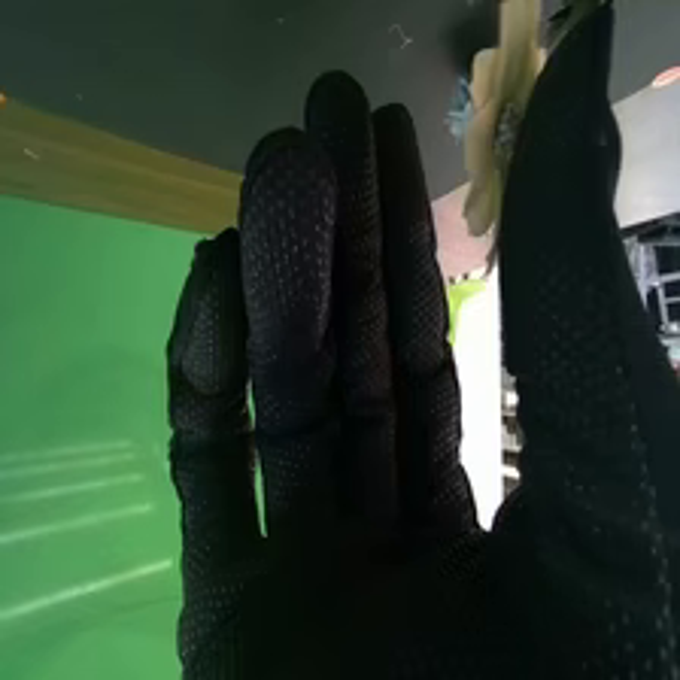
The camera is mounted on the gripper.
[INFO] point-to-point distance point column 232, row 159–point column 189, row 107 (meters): 0.05
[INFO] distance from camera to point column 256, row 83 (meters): 0.19
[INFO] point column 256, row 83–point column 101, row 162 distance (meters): 0.14
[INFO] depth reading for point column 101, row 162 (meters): 0.25
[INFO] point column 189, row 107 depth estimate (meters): 0.21
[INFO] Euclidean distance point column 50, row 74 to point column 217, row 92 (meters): 0.08
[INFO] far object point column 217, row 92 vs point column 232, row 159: point column 232, row 159
